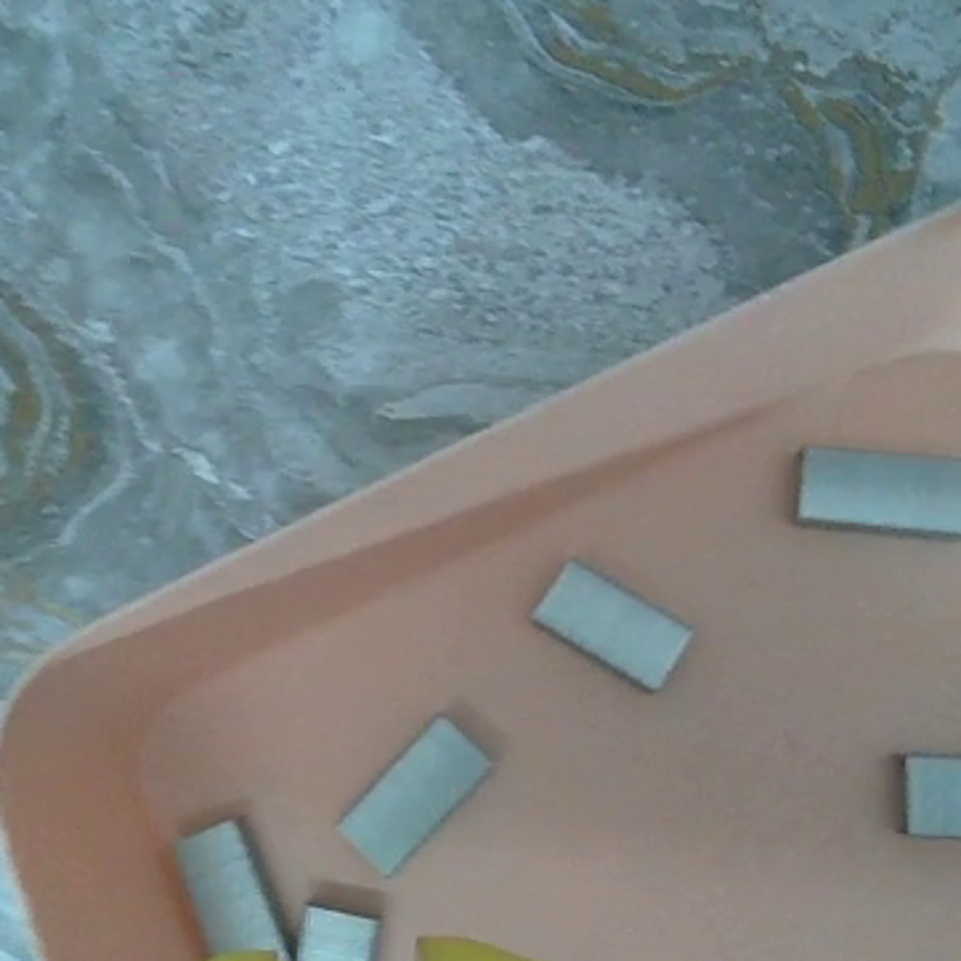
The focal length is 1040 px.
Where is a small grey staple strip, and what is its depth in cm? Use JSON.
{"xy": [898, 495], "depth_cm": 16.6}
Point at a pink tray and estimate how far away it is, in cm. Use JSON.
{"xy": [691, 848], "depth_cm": 16.9}
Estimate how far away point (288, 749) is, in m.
0.18
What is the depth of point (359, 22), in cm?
19.6
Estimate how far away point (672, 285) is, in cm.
18.2
